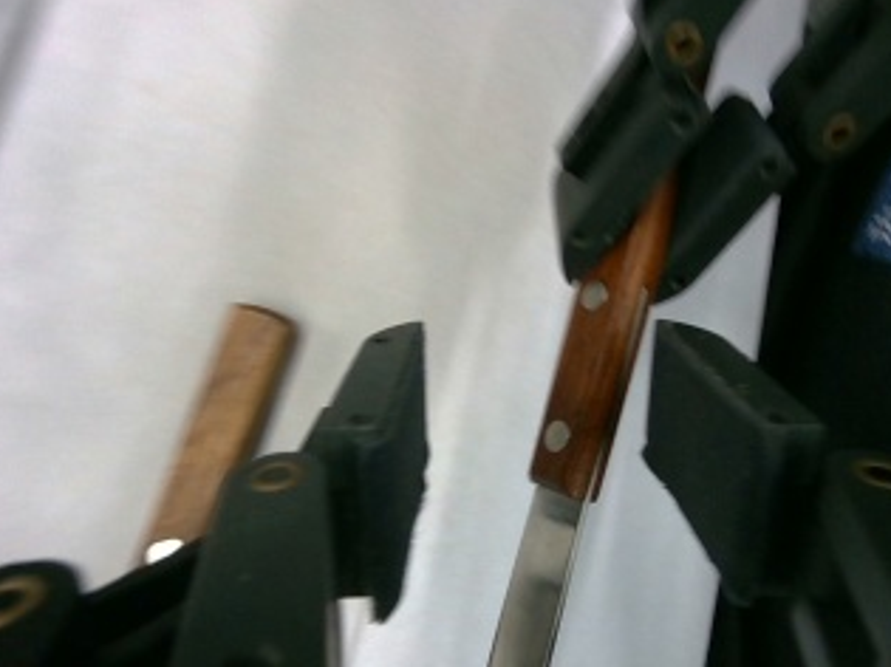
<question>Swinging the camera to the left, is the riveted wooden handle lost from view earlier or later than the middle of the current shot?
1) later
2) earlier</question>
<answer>2) earlier</answer>
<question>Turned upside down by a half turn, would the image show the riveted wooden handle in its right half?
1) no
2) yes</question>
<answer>1) no</answer>
